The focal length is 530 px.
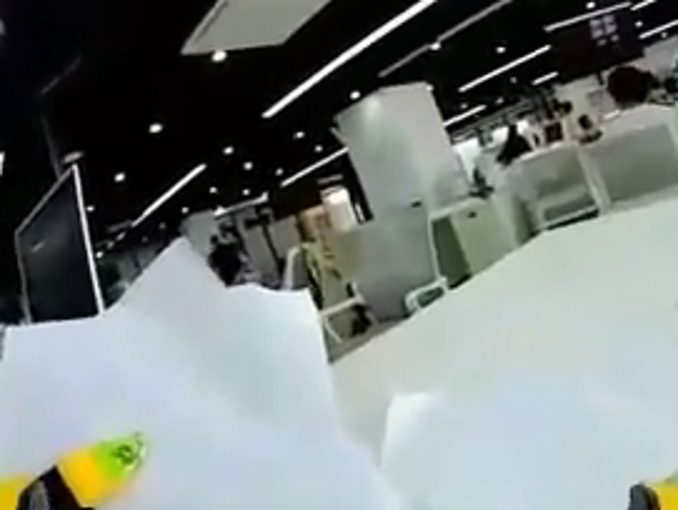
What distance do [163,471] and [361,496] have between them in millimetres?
102

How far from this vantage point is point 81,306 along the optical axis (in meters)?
0.704

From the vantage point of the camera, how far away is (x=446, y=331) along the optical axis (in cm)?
67.3

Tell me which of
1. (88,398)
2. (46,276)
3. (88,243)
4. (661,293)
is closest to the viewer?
(88,398)

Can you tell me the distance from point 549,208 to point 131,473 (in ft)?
11.922

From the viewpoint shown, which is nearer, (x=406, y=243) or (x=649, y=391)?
(x=649, y=391)

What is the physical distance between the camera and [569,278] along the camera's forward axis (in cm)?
67.0

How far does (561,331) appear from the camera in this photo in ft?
1.622

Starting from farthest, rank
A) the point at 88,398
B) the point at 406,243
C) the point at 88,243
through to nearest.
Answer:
the point at 406,243, the point at 88,243, the point at 88,398

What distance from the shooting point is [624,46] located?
100.65 inches

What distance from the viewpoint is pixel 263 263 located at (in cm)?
497.2

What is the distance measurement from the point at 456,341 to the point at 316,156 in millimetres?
4792

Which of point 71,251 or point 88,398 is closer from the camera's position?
point 88,398

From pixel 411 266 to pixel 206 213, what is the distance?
2900 mm

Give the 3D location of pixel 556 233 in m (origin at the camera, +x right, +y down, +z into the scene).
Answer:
(0.455, -0.044, 1.040)

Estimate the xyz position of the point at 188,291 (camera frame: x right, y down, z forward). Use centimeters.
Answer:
(-9.0, 2.2, 30.9)

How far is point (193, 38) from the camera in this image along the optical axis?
3271 mm

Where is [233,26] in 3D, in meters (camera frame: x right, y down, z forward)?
(-0.713, -1.559, 3.306)

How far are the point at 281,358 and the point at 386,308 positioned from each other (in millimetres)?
2382

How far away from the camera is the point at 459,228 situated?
3.659 metres

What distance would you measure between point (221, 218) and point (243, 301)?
4.784m

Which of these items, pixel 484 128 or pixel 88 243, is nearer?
pixel 88 243

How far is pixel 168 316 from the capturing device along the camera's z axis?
304 mm
